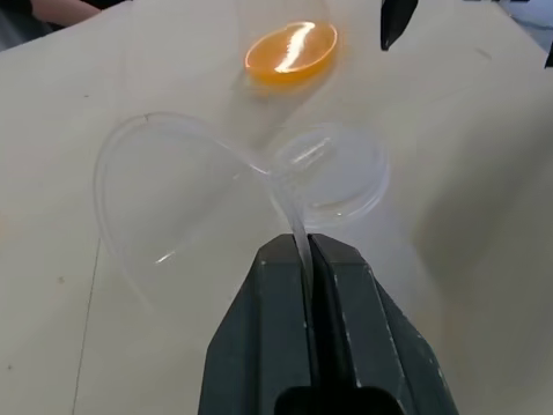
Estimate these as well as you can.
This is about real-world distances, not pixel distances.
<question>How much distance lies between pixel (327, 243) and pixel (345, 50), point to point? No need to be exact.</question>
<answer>42 centimeters</answer>
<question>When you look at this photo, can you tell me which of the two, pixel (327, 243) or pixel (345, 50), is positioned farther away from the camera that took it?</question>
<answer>pixel (345, 50)</answer>
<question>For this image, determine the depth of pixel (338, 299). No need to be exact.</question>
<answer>7 centimeters</answer>
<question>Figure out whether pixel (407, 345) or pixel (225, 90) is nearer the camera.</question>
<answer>pixel (407, 345)</answer>
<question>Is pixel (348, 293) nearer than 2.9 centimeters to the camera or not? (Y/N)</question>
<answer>N</answer>
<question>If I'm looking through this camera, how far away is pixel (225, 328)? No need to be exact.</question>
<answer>7 centimeters</answer>
